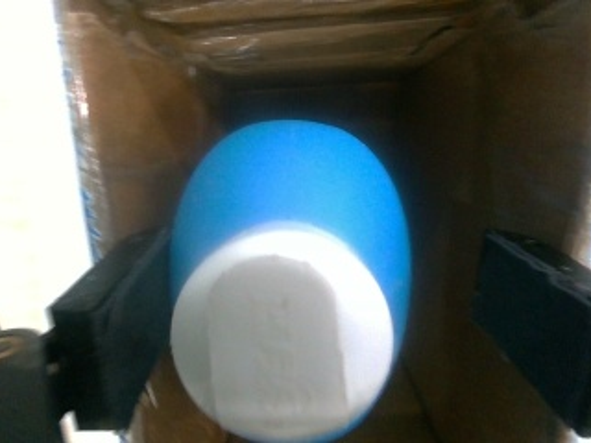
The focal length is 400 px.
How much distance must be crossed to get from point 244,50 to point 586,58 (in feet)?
0.33

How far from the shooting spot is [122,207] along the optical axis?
0.09 metres

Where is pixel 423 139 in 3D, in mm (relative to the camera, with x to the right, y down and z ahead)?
(56, -36, 176)

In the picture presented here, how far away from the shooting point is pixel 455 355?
143 millimetres

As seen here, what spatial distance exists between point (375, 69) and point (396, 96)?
1.80 inches

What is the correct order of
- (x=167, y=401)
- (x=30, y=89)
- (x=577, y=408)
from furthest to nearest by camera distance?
(x=30, y=89) → (x=167, y=401) → (x=577, y=408)

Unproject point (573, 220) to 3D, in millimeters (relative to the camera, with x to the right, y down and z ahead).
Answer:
(57, 0, 83)

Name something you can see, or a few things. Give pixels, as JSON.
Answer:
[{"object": "blue bottle", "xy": [292, 198]}, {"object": "white cap", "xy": [283, 336]}]

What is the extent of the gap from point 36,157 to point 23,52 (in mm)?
64

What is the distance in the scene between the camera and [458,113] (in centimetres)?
13.7

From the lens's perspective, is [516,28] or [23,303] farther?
[23,303]

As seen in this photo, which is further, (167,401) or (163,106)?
(163,106)

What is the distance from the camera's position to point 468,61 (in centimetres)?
12.9

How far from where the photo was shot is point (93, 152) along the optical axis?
0.257 feet

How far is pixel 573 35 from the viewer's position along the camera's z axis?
0.08 m

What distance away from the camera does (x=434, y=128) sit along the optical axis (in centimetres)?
16.1

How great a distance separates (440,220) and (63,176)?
0.23 metres

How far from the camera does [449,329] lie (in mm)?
147
